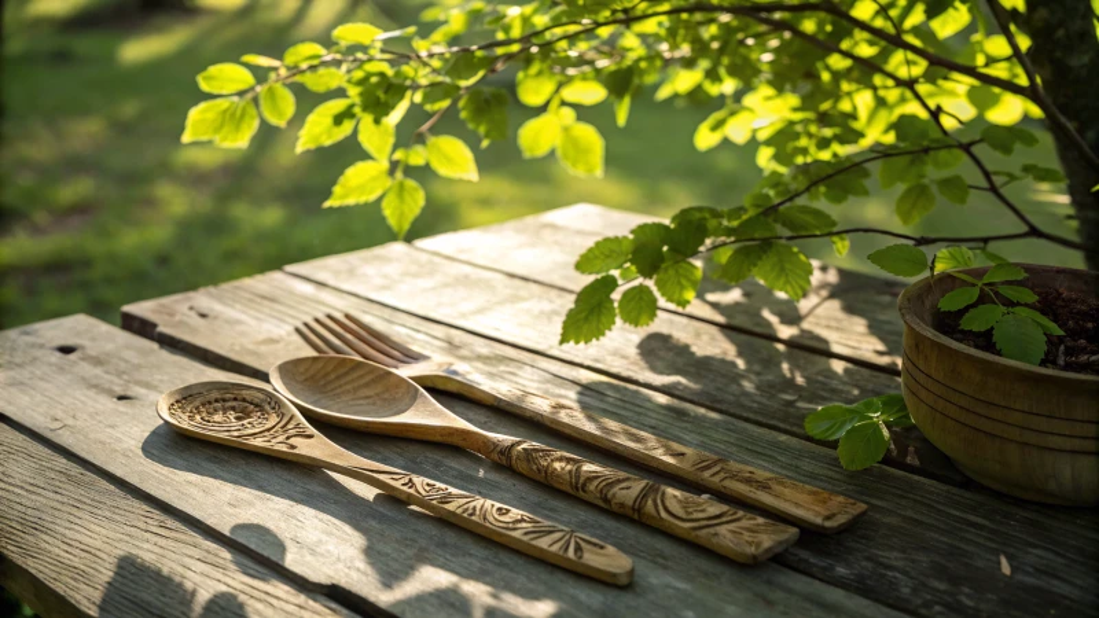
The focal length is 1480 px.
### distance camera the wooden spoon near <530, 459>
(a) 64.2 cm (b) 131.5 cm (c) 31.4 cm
(a) 64.2 cm

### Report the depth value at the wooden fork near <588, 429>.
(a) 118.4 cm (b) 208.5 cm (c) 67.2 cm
(c) 67.2 cm

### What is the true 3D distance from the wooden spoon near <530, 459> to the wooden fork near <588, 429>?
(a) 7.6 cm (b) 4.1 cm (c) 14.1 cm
(b) 4.1 cm

